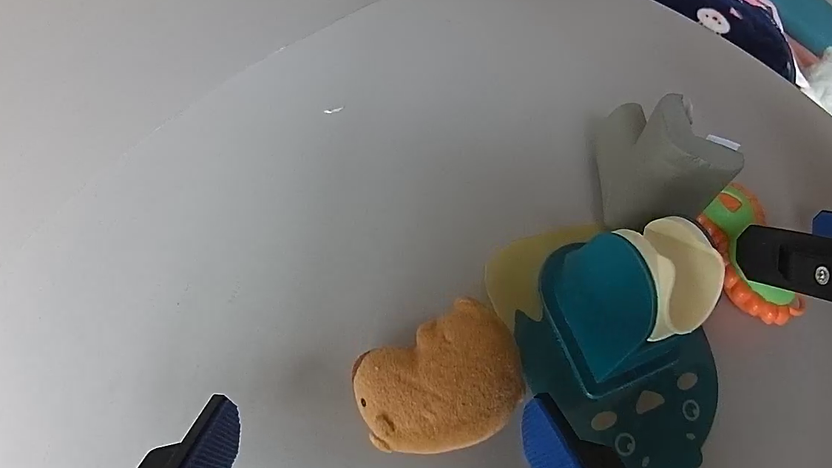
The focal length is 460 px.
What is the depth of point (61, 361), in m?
0.14
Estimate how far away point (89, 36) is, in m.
0.14
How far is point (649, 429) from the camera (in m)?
0.12
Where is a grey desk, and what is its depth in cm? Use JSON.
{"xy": [100, 239], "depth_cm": 16.9}
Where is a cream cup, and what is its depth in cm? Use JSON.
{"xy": [684, 283], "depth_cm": 10.5}
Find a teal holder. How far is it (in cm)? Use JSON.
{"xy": [599, 305], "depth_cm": 12.3}
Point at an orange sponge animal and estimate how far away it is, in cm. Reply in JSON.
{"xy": [436, 387], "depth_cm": 10.8}
